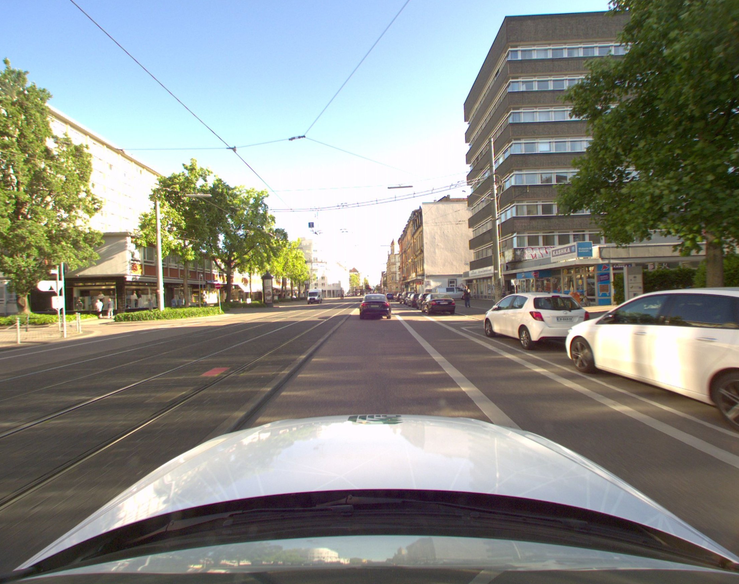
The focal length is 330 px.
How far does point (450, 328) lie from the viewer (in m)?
13.4

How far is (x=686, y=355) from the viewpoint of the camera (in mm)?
4059

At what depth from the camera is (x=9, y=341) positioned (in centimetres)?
1341

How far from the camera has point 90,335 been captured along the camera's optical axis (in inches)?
620

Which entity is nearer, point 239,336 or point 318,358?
point 318,358

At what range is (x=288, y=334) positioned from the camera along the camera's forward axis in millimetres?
11534

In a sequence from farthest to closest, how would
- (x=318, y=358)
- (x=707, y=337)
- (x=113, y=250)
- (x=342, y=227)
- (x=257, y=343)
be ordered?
1. (x=113, y=250)
2. (x=342, y=227)
3. (x=257, y=343)
4. (x=318, y=358)
5. (x=707, y=337)

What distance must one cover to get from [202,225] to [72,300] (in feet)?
48.6

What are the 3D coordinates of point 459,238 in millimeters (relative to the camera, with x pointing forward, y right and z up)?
(52650, 14539, 8501)

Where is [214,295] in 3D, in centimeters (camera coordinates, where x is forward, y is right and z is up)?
(5484, -2611, -62)

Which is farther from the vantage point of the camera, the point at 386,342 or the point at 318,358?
the point at 386,342

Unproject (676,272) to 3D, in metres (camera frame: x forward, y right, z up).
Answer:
(16.09, 15.21, 0.97)

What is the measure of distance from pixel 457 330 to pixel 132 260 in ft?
111

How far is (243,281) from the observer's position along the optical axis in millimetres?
62587

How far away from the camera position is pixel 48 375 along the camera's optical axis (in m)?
6.24

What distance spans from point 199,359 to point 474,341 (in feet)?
24.3

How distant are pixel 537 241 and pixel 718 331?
35.3m

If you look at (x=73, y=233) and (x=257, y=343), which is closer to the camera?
(x=257, y=343)

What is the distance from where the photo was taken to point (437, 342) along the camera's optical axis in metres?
9.58

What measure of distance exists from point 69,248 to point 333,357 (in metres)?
31.0

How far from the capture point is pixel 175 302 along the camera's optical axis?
38.8m

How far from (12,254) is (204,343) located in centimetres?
2898

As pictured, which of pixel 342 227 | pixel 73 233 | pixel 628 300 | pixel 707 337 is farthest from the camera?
pixel 73 233
